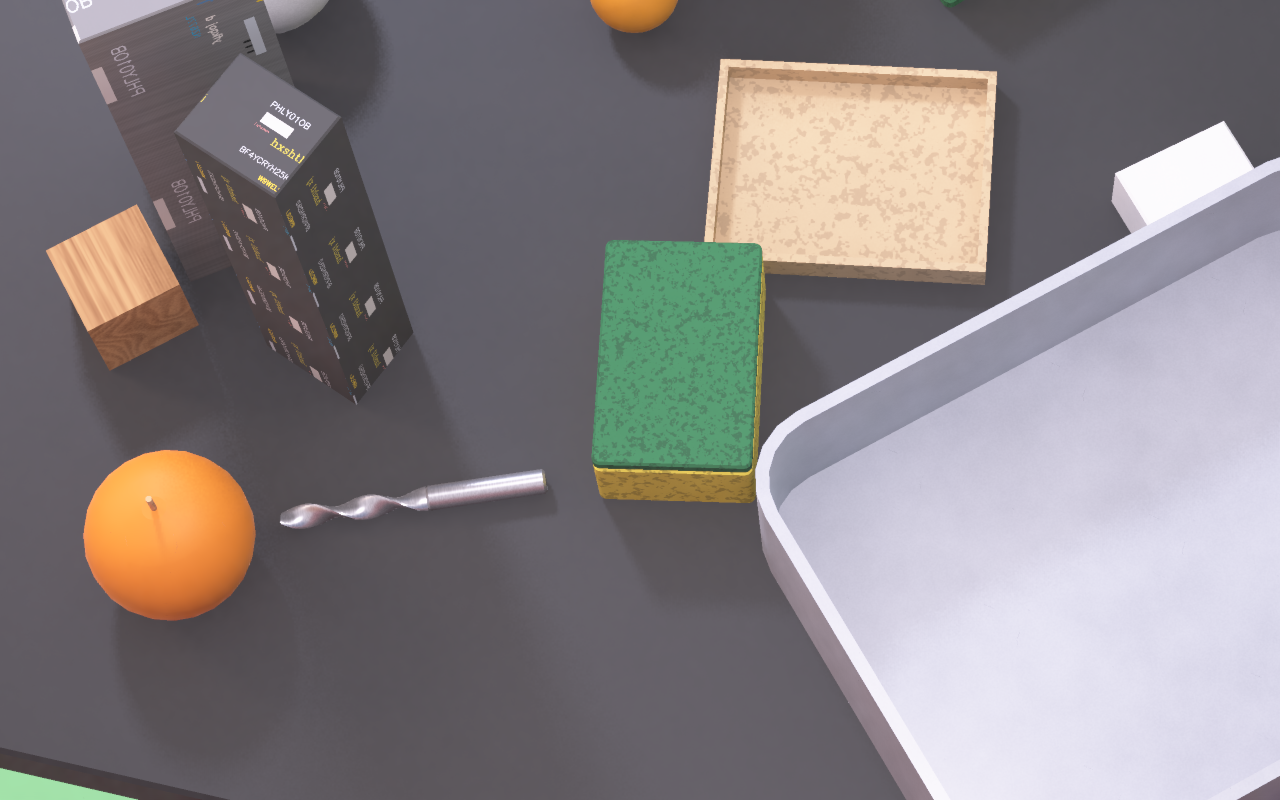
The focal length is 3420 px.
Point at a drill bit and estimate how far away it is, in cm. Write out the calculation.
Position in the image: (422, 499)
Edges: (280, 519), (546, 480)
Apparent size = √((546 − 280)² + (519 − 480)²) = 269 px
Real size ≈ 10.8 cm
Depth = focal length × real size ÷ apparent size = 3420 × 10.8 ÷ 269 = 137.3 cm
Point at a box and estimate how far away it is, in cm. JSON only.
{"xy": [296, 226], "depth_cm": 123.7}
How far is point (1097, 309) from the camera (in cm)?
136.1
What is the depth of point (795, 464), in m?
1.336
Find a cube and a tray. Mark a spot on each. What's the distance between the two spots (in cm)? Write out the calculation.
Cube: at (122, 287), depth ≈ 137.0 cm
Tray: at (854, 169), depth ≈ 140.9 cm
Gap across the image ≈ 30.0 cm
Depth gap = 140.9 − 137.0 = 3.9 cm
Total distance = √(gap across the image² + depth gap²) = √(30.0² + 3.9²) = 30.3 cm
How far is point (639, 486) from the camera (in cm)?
134.8
